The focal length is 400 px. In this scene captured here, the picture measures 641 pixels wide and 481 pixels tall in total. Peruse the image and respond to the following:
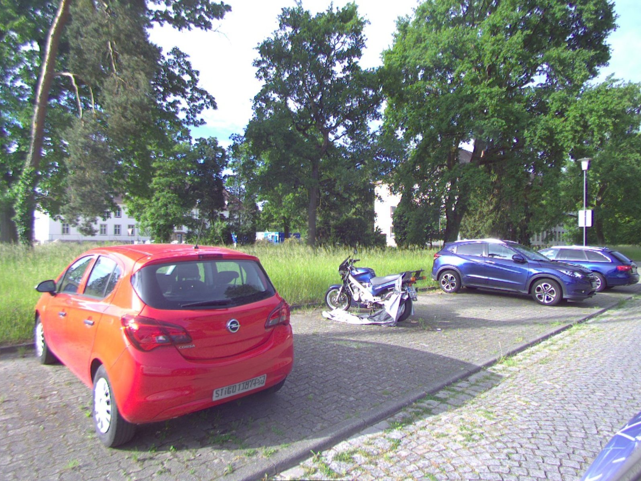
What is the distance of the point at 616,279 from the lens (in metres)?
13.0

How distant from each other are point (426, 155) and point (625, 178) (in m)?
40.9

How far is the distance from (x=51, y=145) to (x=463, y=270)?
2138cm

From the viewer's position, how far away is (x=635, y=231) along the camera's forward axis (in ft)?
221

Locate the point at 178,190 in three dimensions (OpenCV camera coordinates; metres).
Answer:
(-17.59, -5.97, 48.93)

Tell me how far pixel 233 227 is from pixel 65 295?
4578 cm

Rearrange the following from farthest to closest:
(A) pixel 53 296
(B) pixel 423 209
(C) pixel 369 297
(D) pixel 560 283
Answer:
(B) pixel 423 209, (D) pixel 560 283, (C) pixel 369 297, (A) pixel 53 296

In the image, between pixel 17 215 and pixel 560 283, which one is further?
pixel 17 215

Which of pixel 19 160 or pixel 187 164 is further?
pixel 187 164

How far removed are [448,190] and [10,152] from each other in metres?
30.0

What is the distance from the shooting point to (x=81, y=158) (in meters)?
18.2

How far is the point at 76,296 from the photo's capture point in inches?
151

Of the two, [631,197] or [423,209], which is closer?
[423,209]

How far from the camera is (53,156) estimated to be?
2262 centimetres

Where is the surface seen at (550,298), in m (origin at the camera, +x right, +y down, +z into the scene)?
(5.77, 1.39, 10.16)

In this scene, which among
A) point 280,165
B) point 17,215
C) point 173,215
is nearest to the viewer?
point 17,215

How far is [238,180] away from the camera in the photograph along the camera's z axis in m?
48.3

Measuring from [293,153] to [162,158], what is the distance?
31244mm

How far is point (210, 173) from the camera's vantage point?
1988 inches

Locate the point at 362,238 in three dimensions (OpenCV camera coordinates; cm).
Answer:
(378, -19, 3587)

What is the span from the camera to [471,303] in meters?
9.94

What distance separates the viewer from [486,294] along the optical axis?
38.4ft

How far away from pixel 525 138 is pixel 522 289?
24.2 m
